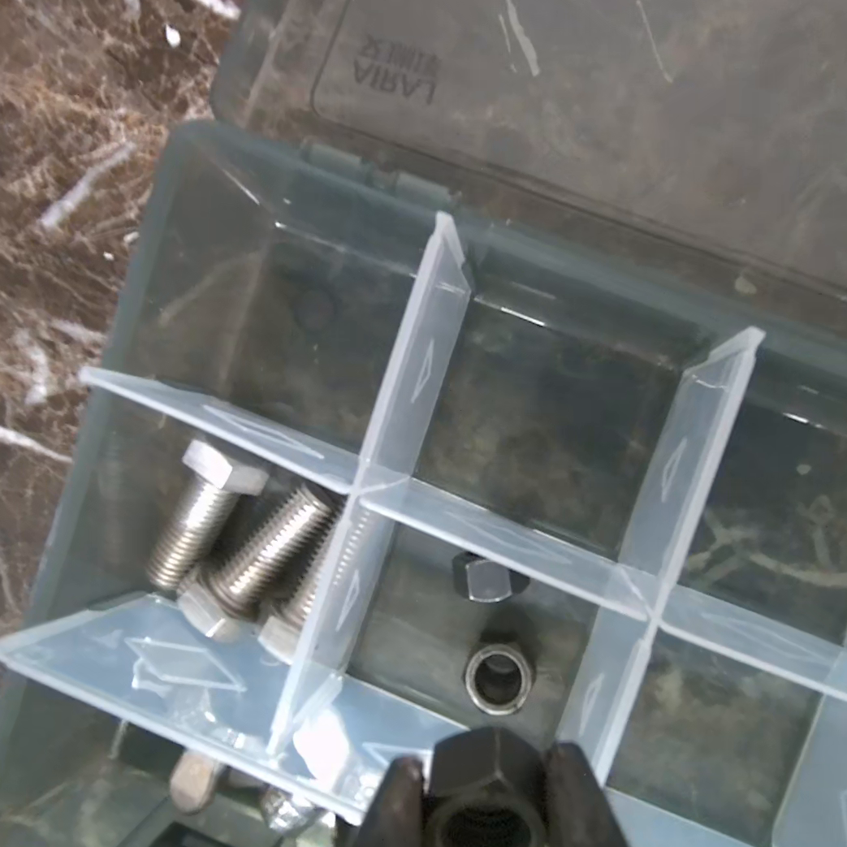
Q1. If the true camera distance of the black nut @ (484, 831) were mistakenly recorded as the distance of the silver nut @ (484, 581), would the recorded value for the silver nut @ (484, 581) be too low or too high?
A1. too low

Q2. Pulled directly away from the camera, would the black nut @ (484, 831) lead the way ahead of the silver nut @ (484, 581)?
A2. no

